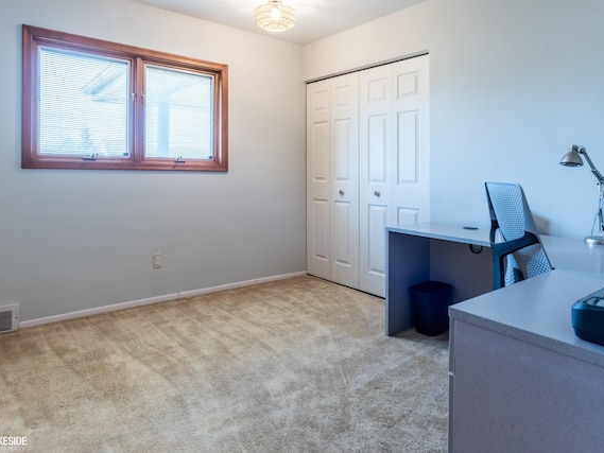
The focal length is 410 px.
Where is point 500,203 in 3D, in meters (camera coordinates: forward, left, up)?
(1.52, -0.74, 0.09)

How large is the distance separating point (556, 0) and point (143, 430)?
320 cm

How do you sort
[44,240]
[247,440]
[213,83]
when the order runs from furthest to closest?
[213,83] → [44,240] → [247,440]

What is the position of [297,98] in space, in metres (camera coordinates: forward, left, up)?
(4.30, 0.04, 1.35)

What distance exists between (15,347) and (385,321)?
2.38 meters

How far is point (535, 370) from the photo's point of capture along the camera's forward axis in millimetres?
797

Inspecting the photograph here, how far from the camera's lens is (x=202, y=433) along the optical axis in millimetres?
1716

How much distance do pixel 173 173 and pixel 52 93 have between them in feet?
3.41

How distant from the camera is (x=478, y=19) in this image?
2803 millimetres

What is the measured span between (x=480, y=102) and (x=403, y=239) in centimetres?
109

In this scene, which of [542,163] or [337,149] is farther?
[337,149]

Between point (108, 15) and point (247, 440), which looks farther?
point (108, 15)

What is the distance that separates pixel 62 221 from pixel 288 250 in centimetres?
212

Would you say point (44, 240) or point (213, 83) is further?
point (213, 83)

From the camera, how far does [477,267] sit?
292cm

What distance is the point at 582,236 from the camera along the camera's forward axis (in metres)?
2.38

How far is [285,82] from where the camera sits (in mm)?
4188

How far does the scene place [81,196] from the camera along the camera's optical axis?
10.2 ft

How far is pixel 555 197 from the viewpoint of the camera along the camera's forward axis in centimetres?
250

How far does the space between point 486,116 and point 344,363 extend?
6.29ft

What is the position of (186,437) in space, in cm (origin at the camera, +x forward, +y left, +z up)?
(169, 48, -87)

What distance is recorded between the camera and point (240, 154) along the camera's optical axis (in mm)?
3932

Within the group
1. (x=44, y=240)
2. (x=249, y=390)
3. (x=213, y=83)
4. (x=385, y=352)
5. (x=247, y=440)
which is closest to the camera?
(x=247, y=440)
